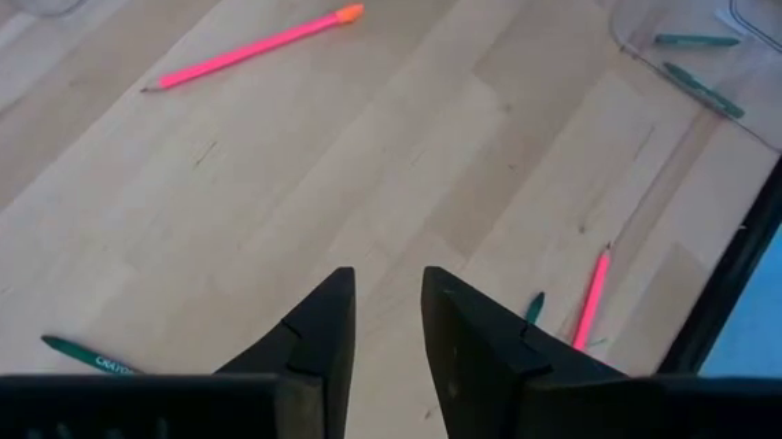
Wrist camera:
Someone faces the lens and wants the green crayon at (73, 350). Starting from the pink pencil at (350, 13), which way should they reach, their left or right? Answer: right
If the image is covered over from the bottom upward, is the green crayon at (73, 350) hidden before the pink pencil at (350, 13)? Answer: yes
In a horizontally flipped copy of this photo, is the green crayon at (73, 350) to the right or left of the pink pencil at (350, 13)? Answer: right
In a NumPy image array indexed as img[row, col] with row 0 at the top, is the row index of the pink pencil at (350, 13) larger than that of the green crayon at (73, 350)? Answer: no
